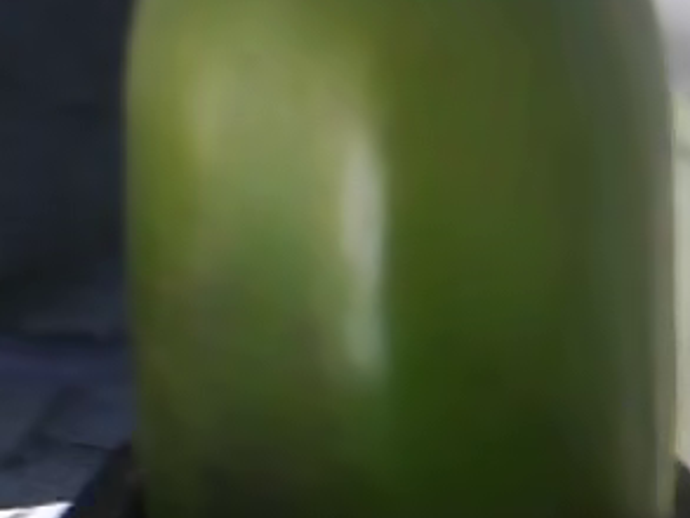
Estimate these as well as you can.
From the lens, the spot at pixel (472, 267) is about 0.076 m away.
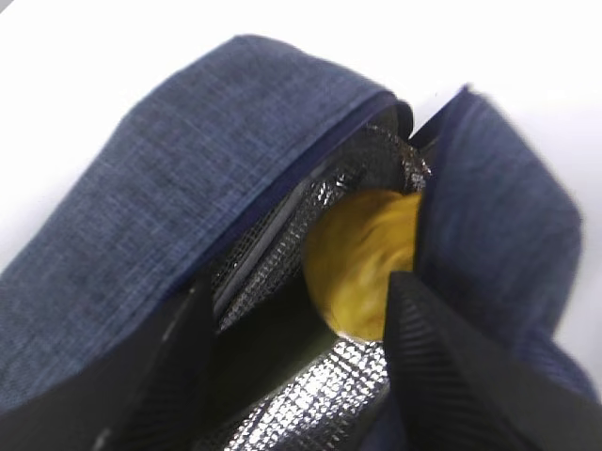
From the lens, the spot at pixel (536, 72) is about 0.309 m away.
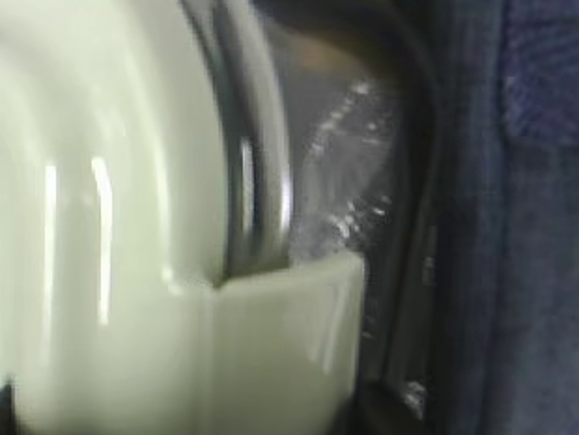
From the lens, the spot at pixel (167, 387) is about 0.088 m away.
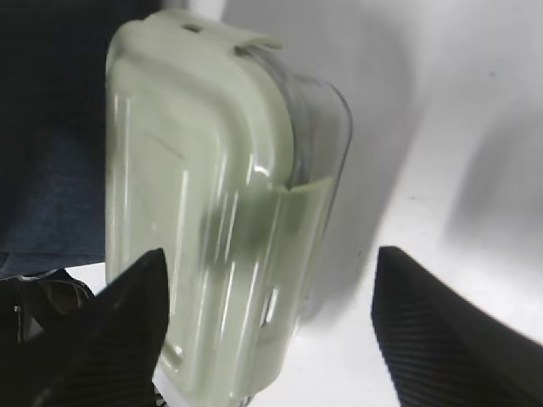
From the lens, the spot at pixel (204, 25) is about 0.131 m away.
